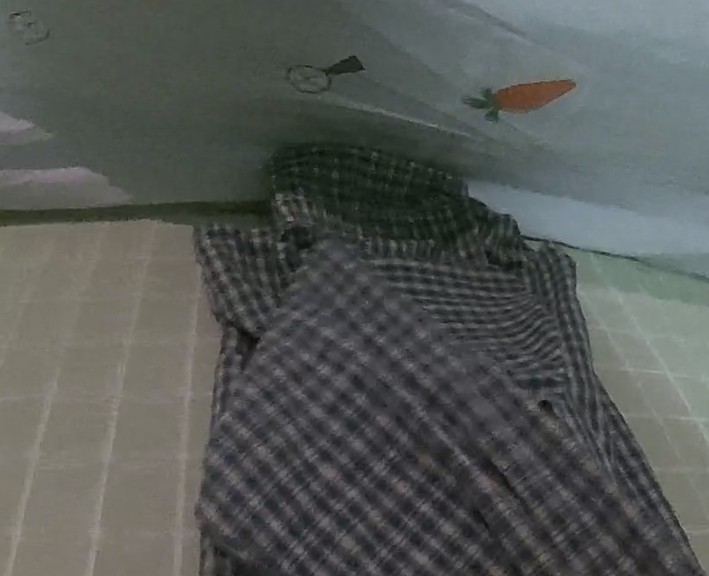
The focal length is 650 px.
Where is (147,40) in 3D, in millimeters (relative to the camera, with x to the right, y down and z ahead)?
(-126, -168, 390)

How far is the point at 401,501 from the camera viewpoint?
26.2 cm

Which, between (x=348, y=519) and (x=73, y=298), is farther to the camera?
(x=73, y=298)

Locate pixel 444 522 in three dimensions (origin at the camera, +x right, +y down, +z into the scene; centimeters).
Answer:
(3.8, 9.5, 25.5)

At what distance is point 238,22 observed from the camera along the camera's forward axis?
38.4 centimetres

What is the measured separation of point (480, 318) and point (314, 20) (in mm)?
217

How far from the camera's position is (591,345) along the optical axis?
1.484ft

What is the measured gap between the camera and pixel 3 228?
0.46 meters

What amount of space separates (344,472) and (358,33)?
10.59 inches

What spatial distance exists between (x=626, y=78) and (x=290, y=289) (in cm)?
27.4

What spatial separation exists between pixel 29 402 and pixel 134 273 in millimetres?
135

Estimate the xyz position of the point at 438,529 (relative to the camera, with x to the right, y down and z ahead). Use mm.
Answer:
(36, 97, 253)

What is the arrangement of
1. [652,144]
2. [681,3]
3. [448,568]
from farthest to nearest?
[652,144] > [681,3] > [448,568]

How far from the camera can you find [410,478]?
27.0 centimetres

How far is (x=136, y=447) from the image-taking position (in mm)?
303

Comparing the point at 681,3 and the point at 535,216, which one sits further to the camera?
the point at 535,216

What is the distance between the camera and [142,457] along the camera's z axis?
29.8 cm

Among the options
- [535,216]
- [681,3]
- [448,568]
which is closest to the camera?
[448,568]

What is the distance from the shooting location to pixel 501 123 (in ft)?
1.47

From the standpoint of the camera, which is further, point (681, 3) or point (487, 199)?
point (487, 199)

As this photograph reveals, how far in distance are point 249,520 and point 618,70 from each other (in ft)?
1.21

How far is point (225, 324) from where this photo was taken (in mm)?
370

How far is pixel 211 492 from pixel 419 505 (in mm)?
90
